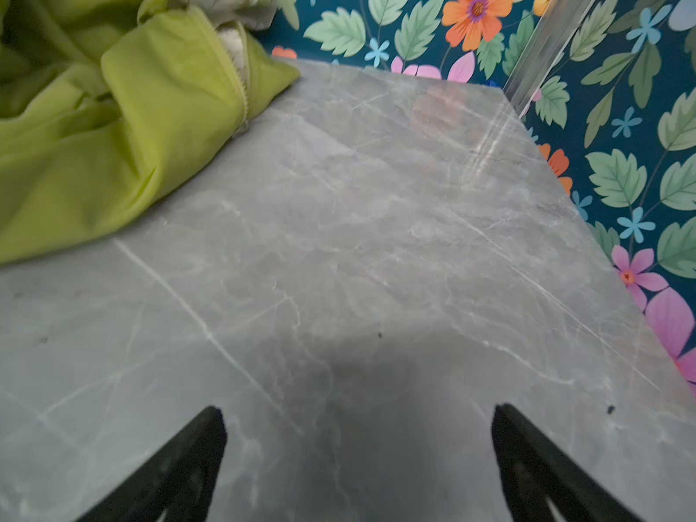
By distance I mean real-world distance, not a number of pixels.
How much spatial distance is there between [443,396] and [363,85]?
1.052ft

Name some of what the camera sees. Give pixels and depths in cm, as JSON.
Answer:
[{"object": "large olive-green cloth", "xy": [34, 149], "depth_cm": 15.1}]

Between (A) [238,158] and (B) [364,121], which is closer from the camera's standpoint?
(A) [238,158]

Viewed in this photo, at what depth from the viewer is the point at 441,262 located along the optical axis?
0.221 m

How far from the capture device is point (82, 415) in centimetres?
14.3

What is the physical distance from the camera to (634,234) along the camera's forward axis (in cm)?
29.7

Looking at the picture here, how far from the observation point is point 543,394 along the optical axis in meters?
0.178

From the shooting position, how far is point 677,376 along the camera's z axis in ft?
0.648

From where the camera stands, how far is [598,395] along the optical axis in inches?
7.19

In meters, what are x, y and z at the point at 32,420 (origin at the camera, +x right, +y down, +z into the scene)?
(-0.145, 0.069, 0.140)

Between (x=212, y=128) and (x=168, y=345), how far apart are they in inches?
5.97

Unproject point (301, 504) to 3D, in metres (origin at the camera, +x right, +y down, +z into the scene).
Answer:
(-0.021, 0.105, 0.137)

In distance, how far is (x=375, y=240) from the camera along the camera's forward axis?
223 mm

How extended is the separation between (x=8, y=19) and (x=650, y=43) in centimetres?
54.4

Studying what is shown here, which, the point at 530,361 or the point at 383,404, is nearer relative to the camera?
the point at 383,404

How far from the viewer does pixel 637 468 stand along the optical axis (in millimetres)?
163

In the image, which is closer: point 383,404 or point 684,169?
point 383,404

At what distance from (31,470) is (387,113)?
35.1 cm
